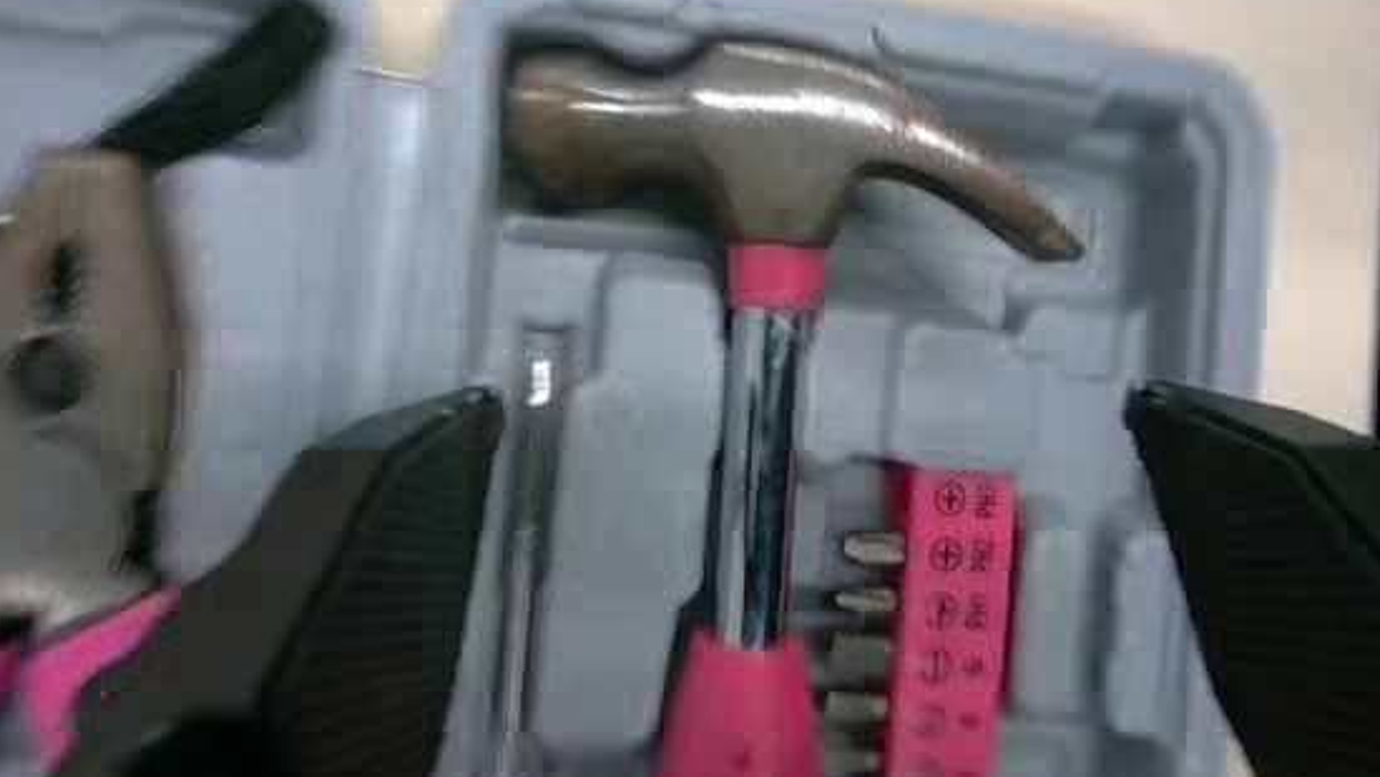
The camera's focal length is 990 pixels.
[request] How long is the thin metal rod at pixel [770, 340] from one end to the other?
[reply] Roughly 1.8 inches.
